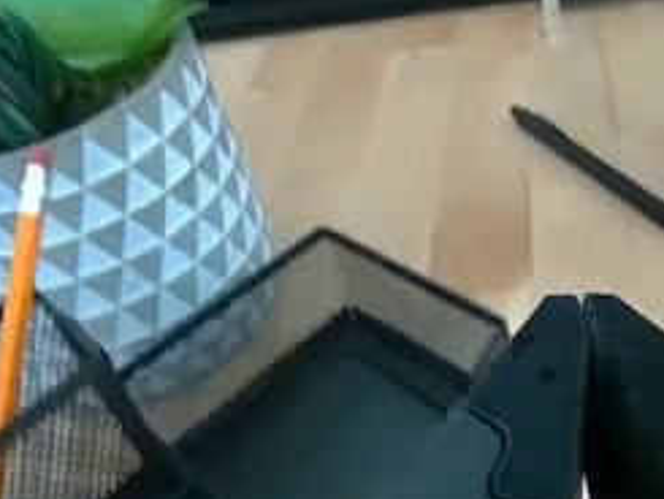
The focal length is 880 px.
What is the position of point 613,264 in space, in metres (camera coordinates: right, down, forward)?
(0.125, 0.007, 0.376)

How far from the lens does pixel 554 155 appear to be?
17.70 inches

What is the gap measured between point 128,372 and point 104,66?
10.9 centimetres

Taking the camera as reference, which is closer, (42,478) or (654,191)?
(42,478)

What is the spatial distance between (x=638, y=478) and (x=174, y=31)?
1.018ft

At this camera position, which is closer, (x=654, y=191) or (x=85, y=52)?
(x=85, y=52)

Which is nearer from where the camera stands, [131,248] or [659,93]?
[131,248]

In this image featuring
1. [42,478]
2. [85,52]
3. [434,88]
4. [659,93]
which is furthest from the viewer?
[434,88]

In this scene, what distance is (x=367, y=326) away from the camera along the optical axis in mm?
375

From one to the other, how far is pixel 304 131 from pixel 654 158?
210 mm

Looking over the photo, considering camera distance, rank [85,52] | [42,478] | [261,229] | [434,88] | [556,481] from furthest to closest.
[434,88], [261,229], [85,52], [42,478], [556,481]

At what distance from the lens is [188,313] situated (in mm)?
373

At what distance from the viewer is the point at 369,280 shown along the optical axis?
0.358 metres

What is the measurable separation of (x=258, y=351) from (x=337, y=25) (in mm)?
328

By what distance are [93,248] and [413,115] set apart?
0.236 m

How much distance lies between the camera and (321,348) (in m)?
0.378

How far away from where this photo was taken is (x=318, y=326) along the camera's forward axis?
1.283 ft

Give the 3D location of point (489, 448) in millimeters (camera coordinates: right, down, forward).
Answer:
(12, 15, 67)

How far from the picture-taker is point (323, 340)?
0.380m

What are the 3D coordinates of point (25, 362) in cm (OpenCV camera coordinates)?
(-9.2, 3.4, 29.0)

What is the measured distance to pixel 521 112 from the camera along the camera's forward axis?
18.91 inches

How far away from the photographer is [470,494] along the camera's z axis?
0.061 m
